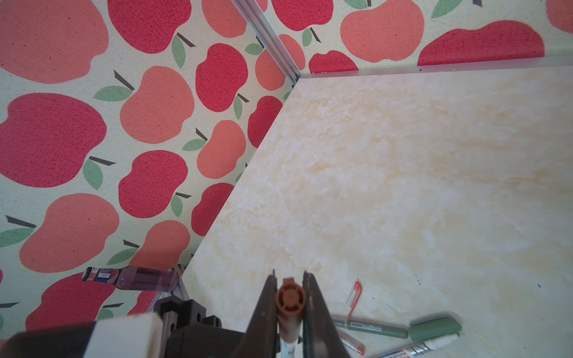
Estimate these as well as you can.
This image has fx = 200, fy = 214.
How far is the red cap at (354, 294) from where the picture was taken?
roughly 31.8 centimeters

What's the depth to the surface at (306, 239)?
roughly 41.3 centimeters

Range to the purple bottle at (133, 278)?
roughly 52.8 centimeters

Which one is closer up, the surface at (513, 105) or the surface at (115, 16)?
the surface at (513, 105)

Compared with the surface at (88, 163), is the surface at (189, 219) farther from the camera? (yes/no)
yes

Out of the surface at (151, 139) and the surface at (257, 93), which is closer in?
the surface at (151, 139)

Kindly provide the distance between the purple bottle at (133, 278) and the red cap at (354, 294).
roughly 56.2 centimeters

